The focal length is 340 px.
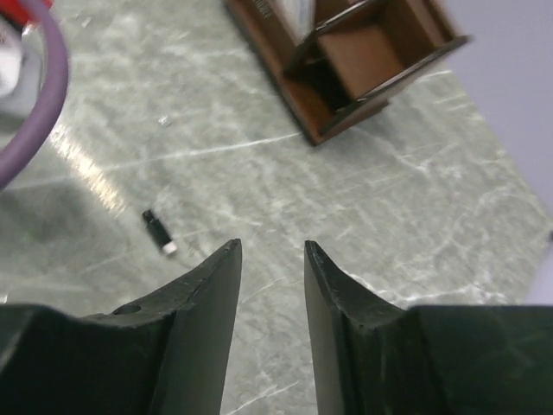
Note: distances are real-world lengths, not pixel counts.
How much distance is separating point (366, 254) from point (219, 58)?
0.885 ft

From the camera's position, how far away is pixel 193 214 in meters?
0.31

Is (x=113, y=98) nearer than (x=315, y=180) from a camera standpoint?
Yes

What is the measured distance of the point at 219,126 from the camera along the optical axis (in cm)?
34.3

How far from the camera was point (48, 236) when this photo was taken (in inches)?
10.13

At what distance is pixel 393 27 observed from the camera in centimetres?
33.8

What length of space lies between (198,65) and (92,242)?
0.664ft

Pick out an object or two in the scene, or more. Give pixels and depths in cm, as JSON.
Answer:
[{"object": "organiser", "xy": [346, 77], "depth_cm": 31.7}, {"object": "small black cap", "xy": [149, 215], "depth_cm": 29.0}]

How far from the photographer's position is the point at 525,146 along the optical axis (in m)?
0.55

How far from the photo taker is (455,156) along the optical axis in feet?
1.65

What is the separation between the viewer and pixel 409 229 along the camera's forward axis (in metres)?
0.43

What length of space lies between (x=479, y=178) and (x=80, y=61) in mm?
537

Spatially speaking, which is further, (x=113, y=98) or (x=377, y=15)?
(x=377, y=15)

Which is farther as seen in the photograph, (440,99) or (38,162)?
(440,99)

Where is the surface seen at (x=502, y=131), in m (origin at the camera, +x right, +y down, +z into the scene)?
(0.364, -0.122, 0.558)

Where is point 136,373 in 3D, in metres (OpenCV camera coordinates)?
(-0.024, 0.028, 0.056)

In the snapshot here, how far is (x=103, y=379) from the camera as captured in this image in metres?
0.05

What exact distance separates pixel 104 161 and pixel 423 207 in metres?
0.38
